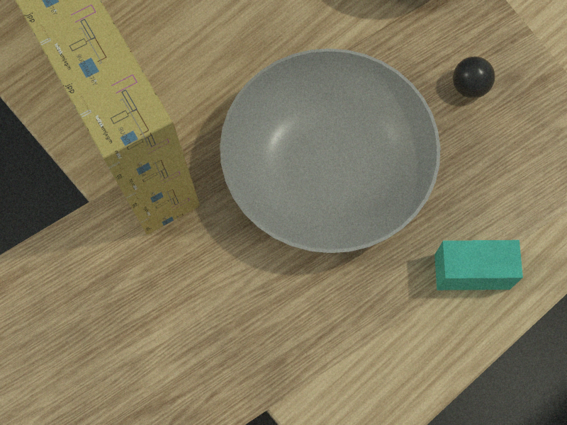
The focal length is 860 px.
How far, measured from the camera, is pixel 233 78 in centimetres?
85.1

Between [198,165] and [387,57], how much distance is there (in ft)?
0.711

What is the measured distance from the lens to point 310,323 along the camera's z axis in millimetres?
774

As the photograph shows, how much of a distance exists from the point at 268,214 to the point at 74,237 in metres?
0.183

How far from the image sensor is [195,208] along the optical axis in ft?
2.650

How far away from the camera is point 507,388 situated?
156.9 cm

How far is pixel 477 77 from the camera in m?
0.806

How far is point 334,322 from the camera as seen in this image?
774 millimetres

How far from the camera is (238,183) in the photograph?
2.566 ft

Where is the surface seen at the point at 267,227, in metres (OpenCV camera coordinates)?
(-0.014, 0.014, 0.762)

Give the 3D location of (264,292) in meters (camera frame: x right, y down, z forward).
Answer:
(-0.017, 0.073, 0.783)

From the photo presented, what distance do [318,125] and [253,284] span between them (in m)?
0.167

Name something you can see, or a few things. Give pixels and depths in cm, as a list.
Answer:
- block (478, 265): 74.2 cm
- ball (473, 77): 80.7 cm
- bowl (329, 150): 82.1 cm

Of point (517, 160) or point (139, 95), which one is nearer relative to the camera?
point (139, 95)

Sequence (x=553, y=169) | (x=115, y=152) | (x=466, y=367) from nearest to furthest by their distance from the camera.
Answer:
(x=115, y=152), (x=466, y=367), (x=553, y=169)

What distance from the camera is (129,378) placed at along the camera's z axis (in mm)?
760

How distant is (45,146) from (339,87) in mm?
290

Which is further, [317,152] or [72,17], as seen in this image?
[317,152]
